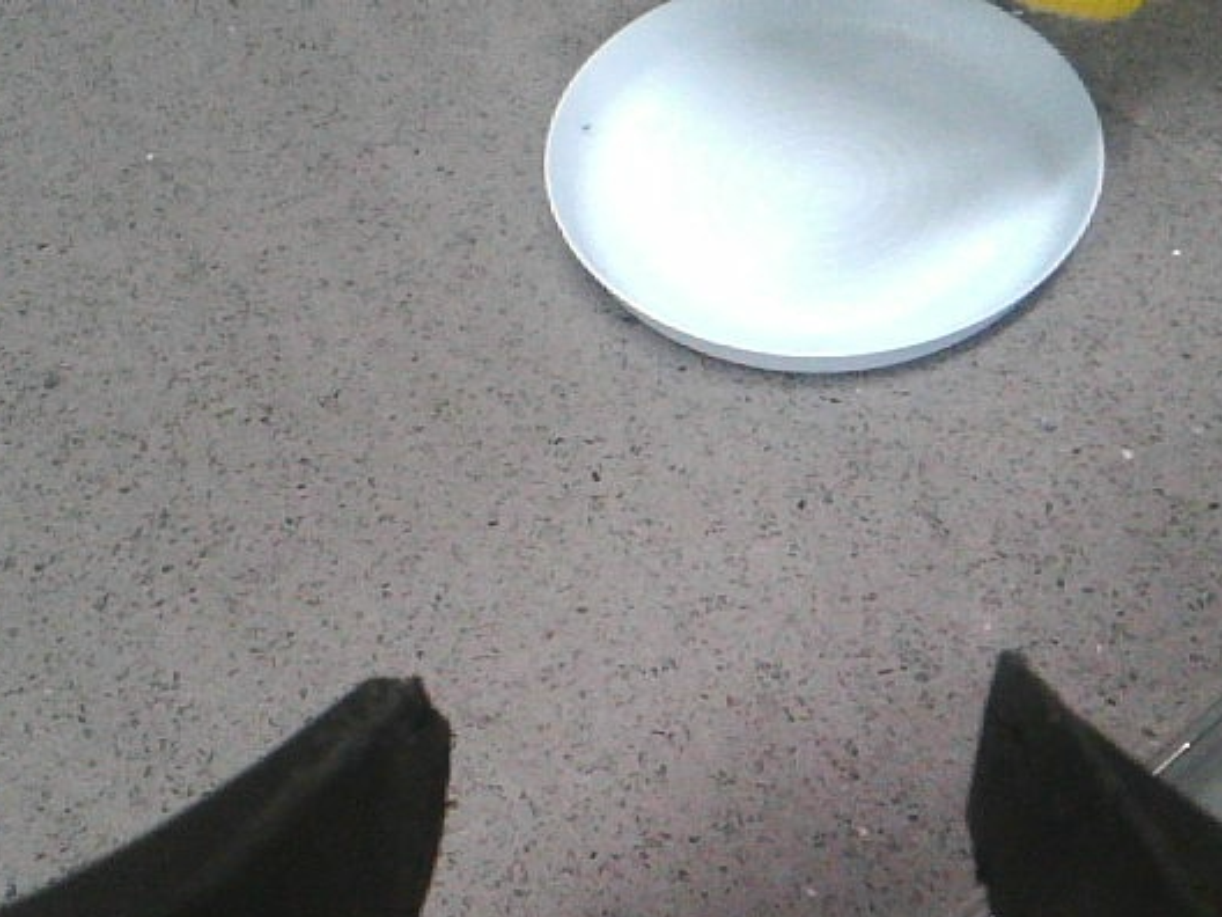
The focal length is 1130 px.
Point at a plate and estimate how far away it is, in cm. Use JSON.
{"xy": [813, 186], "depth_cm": 38.9}
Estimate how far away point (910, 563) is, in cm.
31.5
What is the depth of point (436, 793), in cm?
11.2
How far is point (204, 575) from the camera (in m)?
0.326
